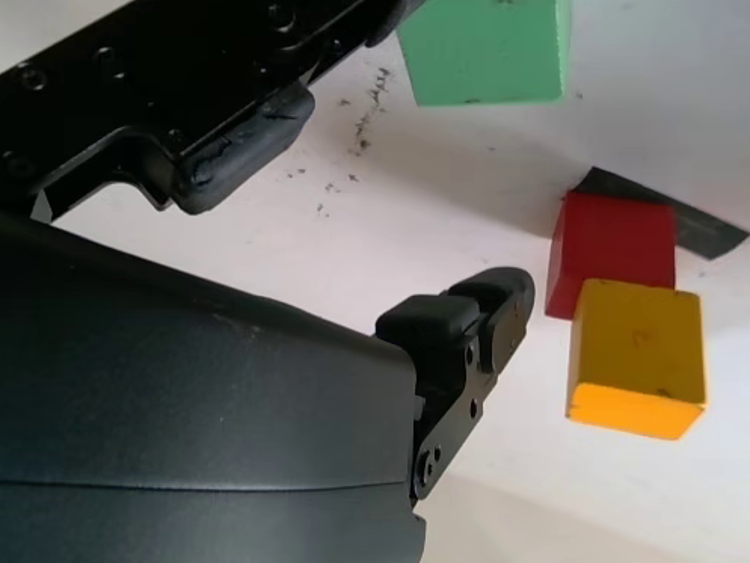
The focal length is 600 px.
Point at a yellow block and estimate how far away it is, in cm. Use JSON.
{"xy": [636, 370], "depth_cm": 22.5}
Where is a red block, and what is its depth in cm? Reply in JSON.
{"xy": [613, 239], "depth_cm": 26.6}
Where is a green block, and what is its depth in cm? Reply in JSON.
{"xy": [485, 43], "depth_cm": 17.5}
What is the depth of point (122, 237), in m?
0.45
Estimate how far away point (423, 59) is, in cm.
18.5
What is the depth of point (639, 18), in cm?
21.1
